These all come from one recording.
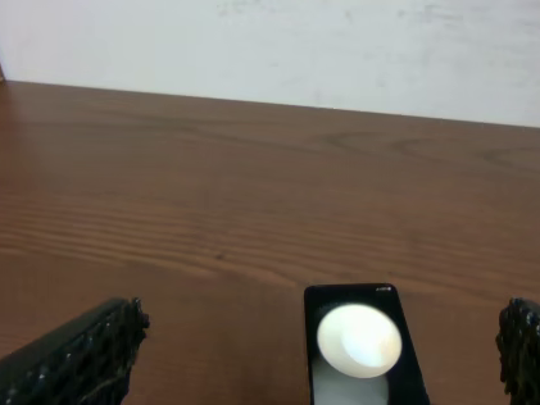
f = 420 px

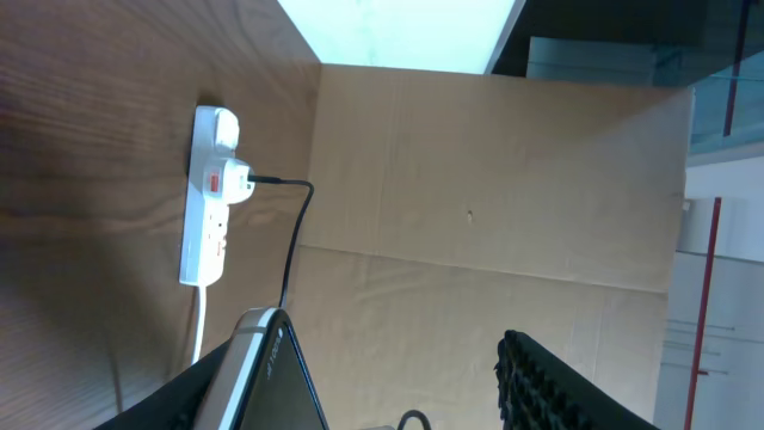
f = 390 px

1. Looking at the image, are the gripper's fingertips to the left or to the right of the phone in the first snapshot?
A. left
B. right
A.
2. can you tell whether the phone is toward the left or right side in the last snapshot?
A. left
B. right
A.
